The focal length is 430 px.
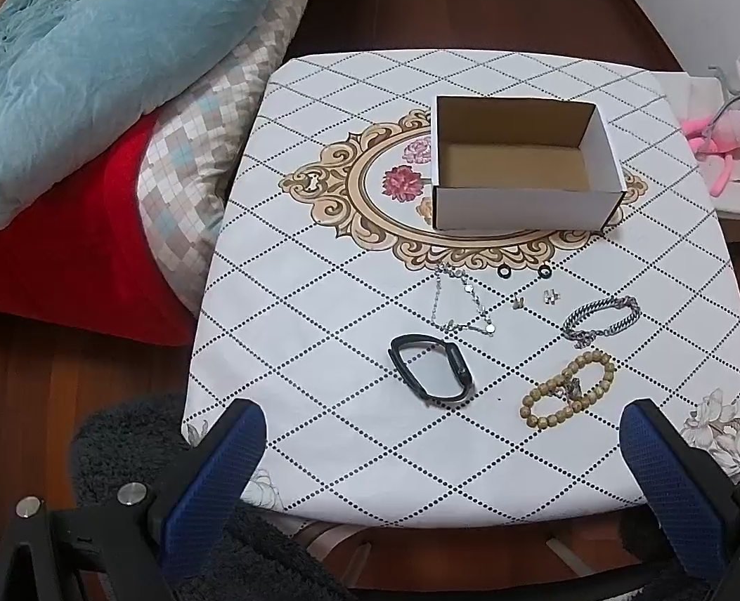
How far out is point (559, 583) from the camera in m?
0.322

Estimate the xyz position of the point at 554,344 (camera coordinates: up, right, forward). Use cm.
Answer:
(-4.1, 16.3, 36.1)

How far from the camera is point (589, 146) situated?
399 millimetres

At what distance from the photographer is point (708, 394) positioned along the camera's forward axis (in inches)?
12.42

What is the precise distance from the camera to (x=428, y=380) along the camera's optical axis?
0.365 meters

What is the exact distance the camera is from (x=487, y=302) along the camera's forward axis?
15.08 inches

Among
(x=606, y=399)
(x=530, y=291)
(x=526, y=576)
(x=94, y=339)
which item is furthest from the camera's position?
(x=94, y=339)

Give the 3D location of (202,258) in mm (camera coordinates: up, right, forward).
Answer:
(47, -201, 484)

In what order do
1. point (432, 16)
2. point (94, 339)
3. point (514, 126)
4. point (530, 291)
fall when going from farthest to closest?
1. point (432, 16)
2. point (94, 339)
3. point (514, 126)
4. point (530, 291)

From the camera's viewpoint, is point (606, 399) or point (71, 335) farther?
point (71, 335)

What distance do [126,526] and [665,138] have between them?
0.607 metres

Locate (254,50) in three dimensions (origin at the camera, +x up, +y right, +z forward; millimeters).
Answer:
(379, -194, 571)

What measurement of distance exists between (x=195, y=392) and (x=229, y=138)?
332mm

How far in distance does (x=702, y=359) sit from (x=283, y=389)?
1.324 ft

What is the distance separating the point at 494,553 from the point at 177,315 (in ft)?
2.168

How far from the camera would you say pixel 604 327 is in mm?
358

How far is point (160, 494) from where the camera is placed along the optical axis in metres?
0.073

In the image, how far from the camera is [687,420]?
1.023 feet

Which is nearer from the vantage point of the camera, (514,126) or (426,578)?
(514,126)

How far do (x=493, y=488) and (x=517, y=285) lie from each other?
7.33 inches

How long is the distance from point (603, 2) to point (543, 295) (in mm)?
1619

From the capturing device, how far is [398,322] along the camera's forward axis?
0.388m

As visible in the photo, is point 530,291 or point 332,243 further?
point 332,243
